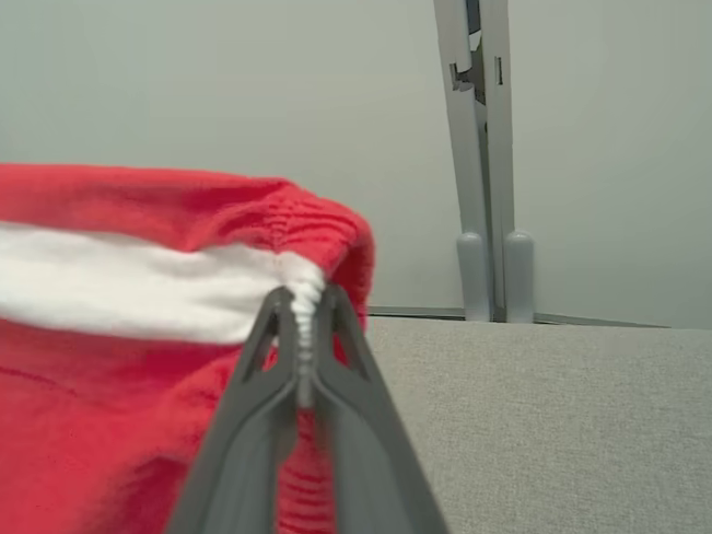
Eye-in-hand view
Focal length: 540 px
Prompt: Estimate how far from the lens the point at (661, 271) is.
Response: 80.4 centimeters

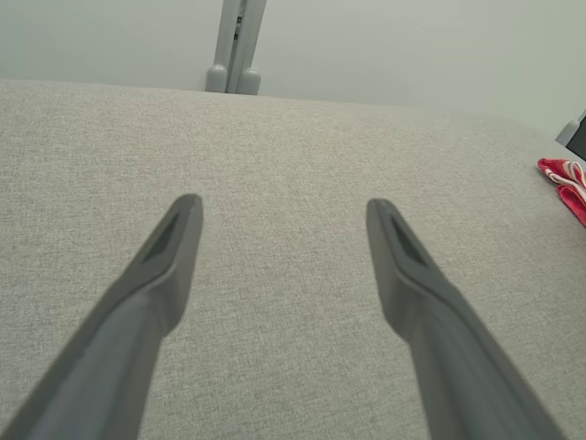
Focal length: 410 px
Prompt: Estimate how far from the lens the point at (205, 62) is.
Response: 75.8 centimeters

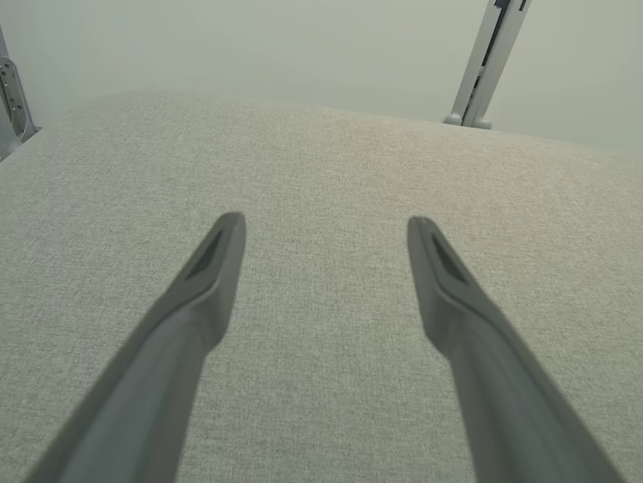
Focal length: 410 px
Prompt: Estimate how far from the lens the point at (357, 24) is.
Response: 76.7 centimeters

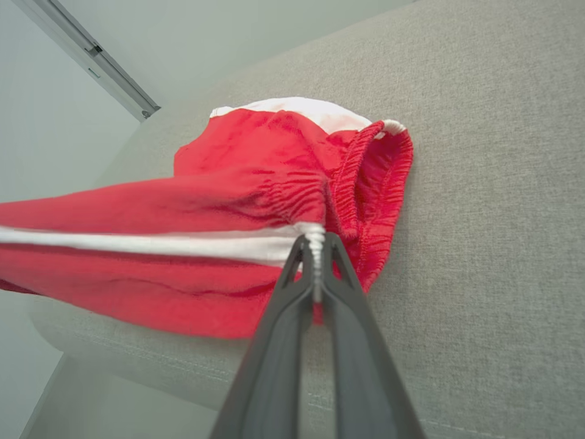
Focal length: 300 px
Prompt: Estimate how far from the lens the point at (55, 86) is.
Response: 86.3 centimeters

